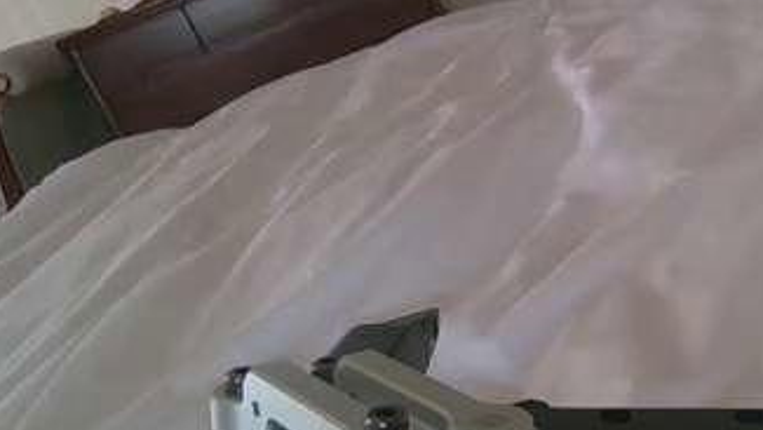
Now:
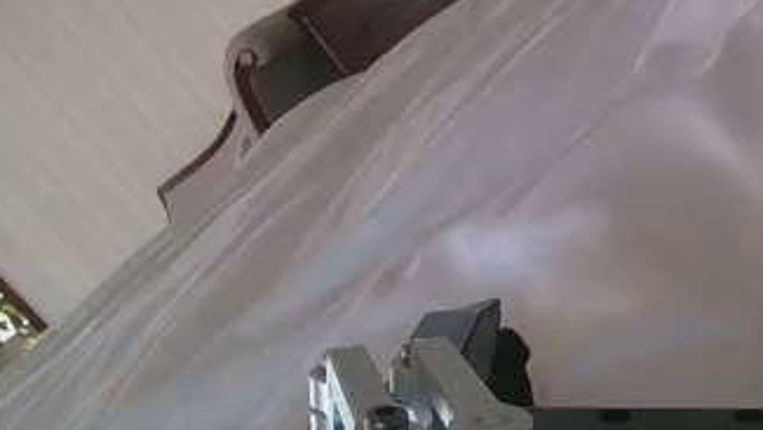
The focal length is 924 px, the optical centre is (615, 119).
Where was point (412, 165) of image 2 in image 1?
[332, 256]
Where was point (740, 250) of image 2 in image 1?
[708, 370]
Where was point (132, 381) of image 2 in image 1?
[26, 427]
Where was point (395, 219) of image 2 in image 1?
[329, 304]
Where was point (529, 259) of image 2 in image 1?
[515, 357]
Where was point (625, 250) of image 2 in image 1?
[609, 360]
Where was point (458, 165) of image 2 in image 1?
[388, 264]
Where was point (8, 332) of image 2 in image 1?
out of view
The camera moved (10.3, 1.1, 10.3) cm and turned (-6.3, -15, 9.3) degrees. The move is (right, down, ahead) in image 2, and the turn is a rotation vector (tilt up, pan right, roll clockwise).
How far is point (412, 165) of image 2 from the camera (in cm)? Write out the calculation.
In image 1: (332, 256)
Lens distortion: small
With the camera's turn undone = (332, 256) rotated by (6.3, 15, -9.3) degrees = (599, 172)
Disparity in x = 599 − 412 = 187 px
Pixels from centre = 599 − 615 = -16 px
Depth = (focal length × move right − pixels from centre × move ahead) / disparity = (924 × 10.3 − (-16) × 10.3) / 187 = (9517.2 − (-164.8)) / 187 = 9682 / 187 = 51.8 cm
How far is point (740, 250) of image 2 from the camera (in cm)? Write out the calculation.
In image 1: (708, 370)
Lens distortion: small
With the camera's turn undone = (708, 370) rotated by (6.3, 15, -9.3) degrees = (993, 238)
Disparity in x = 993 − 740 = 253 px
Pixels from centre = 993 − 615 = 378 px
Depth = (focal length × move right − pixels from centre × move ahead) / disparity = (924 × 10.3 − 378 × 10.3) / 253 = (9517.2 − 3893.4) / 253 = 5623.8 / 253 = 22.2 cm
